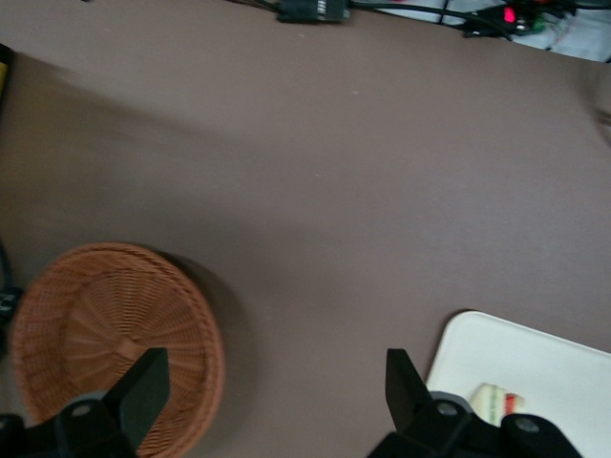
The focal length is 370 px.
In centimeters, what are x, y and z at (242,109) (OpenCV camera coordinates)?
(-8.7, -16.4, 48.5)

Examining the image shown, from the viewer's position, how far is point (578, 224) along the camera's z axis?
1.412 feet

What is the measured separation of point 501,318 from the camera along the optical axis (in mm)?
445

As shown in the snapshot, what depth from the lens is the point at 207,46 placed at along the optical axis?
1.607 feet

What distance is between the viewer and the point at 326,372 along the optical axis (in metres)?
0.480

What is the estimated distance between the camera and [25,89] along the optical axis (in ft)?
1.741

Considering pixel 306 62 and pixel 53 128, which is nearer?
pixel 306 62

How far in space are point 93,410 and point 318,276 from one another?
1.249ft

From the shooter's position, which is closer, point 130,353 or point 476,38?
point 476,38

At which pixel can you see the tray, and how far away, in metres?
[544,367], 0.438 metres

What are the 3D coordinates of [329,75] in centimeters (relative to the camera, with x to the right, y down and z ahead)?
(2.7, -20.1, 46.8)

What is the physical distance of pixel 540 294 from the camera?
438mm

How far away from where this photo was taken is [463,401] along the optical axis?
453mm

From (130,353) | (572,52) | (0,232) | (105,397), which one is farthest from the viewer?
(0,232)

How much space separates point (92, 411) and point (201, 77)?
47.4 cm

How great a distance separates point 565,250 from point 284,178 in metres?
0.349

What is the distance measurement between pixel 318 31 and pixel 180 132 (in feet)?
0.729

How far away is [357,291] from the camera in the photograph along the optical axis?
471 millimetres
